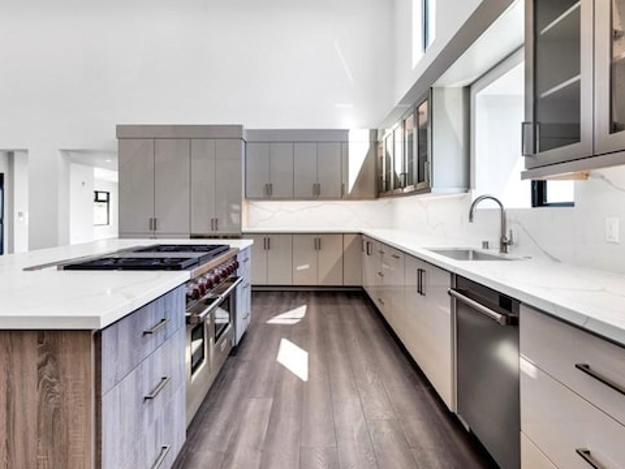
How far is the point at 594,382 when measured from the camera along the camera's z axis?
1.05 meters

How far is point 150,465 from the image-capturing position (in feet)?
4.40

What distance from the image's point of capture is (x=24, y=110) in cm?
593

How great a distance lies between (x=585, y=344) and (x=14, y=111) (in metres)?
7.55

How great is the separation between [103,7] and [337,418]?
6786mm

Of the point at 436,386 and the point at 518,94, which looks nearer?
the point at 436,386

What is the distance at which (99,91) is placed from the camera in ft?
19.5

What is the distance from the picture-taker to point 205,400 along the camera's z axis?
7.67 feet

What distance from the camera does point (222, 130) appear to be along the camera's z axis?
213 inches

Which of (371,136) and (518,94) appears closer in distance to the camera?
(518,94)

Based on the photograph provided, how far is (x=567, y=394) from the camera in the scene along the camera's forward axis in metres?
1.16

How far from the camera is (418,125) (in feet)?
12.0

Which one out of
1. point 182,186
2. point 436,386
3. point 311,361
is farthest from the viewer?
point 182,186

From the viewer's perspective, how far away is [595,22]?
139cm

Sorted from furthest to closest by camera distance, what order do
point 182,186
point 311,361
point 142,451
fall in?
point 182,186 → point 311,361 → point 142,451

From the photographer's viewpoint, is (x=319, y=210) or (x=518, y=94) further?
(x=319, y=210)

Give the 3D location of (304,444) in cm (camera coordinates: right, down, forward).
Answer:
(-4, 101, 190)

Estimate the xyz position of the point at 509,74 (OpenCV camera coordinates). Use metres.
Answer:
(1.39, -1.12, 2.79)

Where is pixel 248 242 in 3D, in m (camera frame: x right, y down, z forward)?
(-0.58, 0.07, 3.47)

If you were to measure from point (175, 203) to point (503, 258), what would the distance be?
14.3ft

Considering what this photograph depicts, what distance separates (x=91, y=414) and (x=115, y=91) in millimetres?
6144

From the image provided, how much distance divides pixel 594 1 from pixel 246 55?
5.33 metres

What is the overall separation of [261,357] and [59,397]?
6.98 ft
